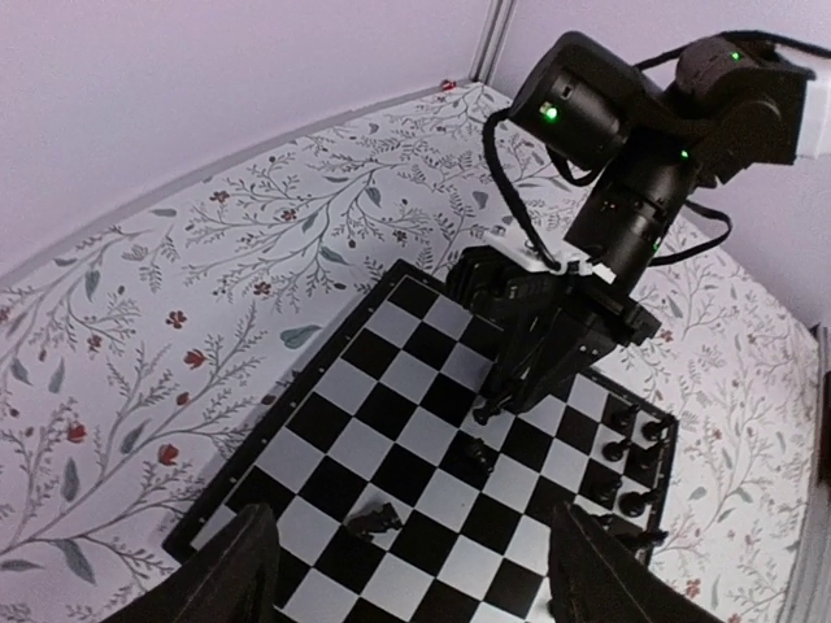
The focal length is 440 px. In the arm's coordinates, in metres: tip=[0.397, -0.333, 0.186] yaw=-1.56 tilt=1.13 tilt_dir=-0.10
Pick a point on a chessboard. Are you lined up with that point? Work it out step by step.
Chessboard: at (410, 506)
Going straight down, the gripper lands at: (349, 571)
Offset right in the picture ≈ 0.035 m
Offset up in the picture ≈ 0.043 m
Picture right, in the arm's axes = (cos(yaw), sin(yaw)) = (cos(-1.56), sin(-1.56)) = (0.011, -1.000)
Picture up, in the arm's axes = (-sin(yaw), cos(yaw)) = (1.000, 0.011)
Move = offset right · picture right + offset up · picture up = 0.035 · (0.011, -1.000) + 0.043 · (1.000, 0.011) = (0.043, -0.035) m
Goal = tip + move = (0.397, -0.333) + (0.043, -0.035) = (0.440, -0.368) m
Length of the move = √(0.043² + (-0.035)²) = 0.055 m
Lined up (within 0.02 m)? 0.055 ≥ 0.02, so no
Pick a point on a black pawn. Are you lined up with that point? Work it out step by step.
Black pawn: at (632, 502)
Going straight down, the gripper lands at: (349, 571)
Offset right in the picture ≈ 0.193 m
Offset up in the picture ≈ 0.038 m
Picture right, in the arm's axes = (cos(yaw), sin(yaw)) = (cos(-1.56), sin(-1.56)) = (0.011, -1.000)
Picture up, in the arm's axes = (-sin(yaw), cos(yaw)) = (1.000, 0.011)
Move = offset right · picture right + offset up · picture up = 0.193 · (0.011, -1.000) + 0.038 · (1.000, 0.011) = (0.040, -0.193) m
Goal = tip + move = (0.397, -0.333) + (0.040, -0.193) = (0.437, -0.526) m
Length of the move = √(0.040² + (-0.193)²) = 0.197 m
Lined up (within 0.02 m)? 0.197 ≥ 0.02, so no
